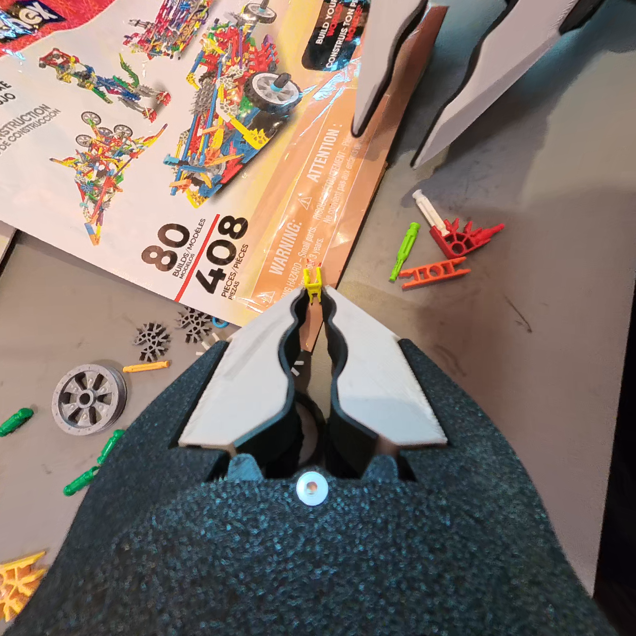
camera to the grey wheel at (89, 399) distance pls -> The depth of the grey wheel at (89, 399) is 152 millimeters.
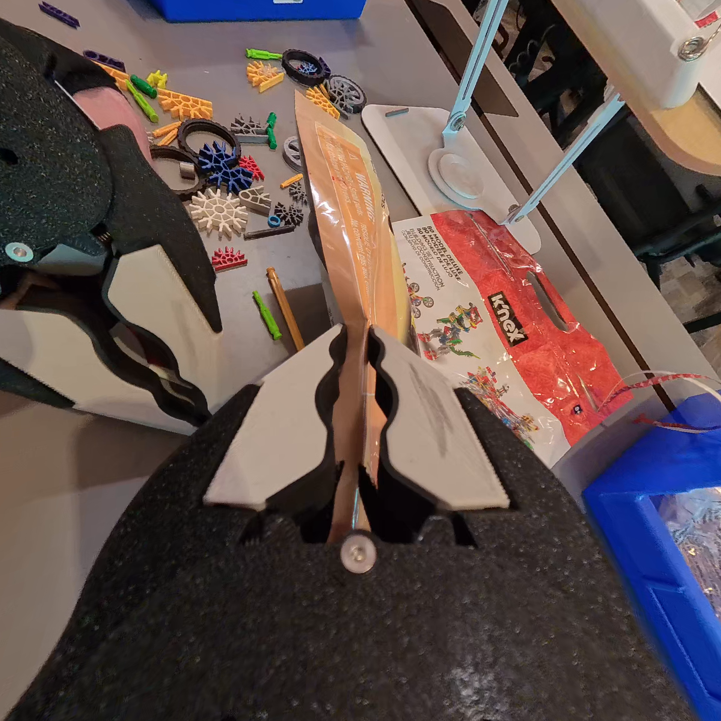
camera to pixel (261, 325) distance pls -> The depth of pixel (261, 325) is 206 millimeters.
